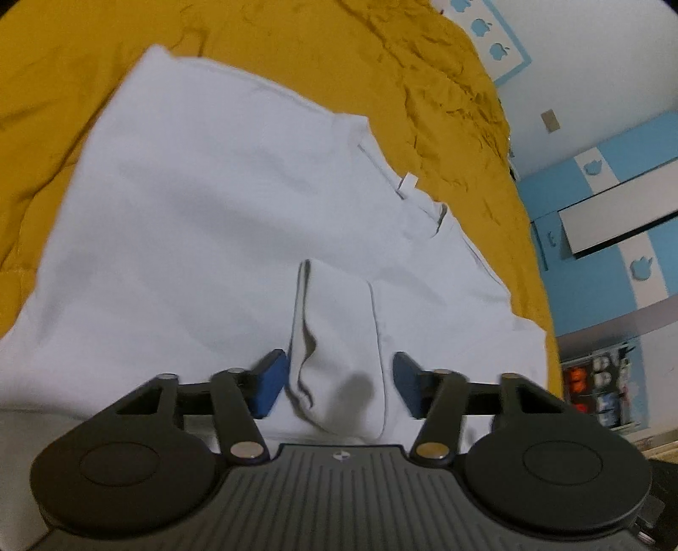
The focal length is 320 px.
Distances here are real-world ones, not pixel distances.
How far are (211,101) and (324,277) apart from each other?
0.443ft

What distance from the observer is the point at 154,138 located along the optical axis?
0.132 metres

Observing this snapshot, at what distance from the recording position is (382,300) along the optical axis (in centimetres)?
21.1

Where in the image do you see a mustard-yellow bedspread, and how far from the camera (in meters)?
[296,47], 0.293 meters

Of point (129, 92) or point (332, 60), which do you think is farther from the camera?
point (332, 60)

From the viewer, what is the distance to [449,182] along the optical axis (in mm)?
459

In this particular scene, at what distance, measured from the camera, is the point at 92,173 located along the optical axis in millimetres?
103

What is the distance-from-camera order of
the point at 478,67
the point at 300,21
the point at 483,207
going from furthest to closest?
1. the point at 478,67
2. the point at 483,207
3. the point at 300,21

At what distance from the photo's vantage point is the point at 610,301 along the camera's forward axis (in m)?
1.159

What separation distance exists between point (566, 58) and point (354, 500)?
7.029 feet

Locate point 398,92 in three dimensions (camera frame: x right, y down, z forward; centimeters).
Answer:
(9.9, -33.4, 47.0)

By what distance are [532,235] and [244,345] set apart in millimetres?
2030

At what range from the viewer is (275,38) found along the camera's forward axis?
26.9 centimetres

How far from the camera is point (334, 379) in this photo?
0.159 meters

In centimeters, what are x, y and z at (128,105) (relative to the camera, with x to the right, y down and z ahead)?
(-11.4, -9.5, 12.0)

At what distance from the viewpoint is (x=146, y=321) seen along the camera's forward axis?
0.116 metres

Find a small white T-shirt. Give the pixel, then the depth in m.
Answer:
(220,212), 0.154 m

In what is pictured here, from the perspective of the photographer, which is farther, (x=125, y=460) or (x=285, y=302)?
(x=285, y=302)

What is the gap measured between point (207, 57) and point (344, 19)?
18.62 inches
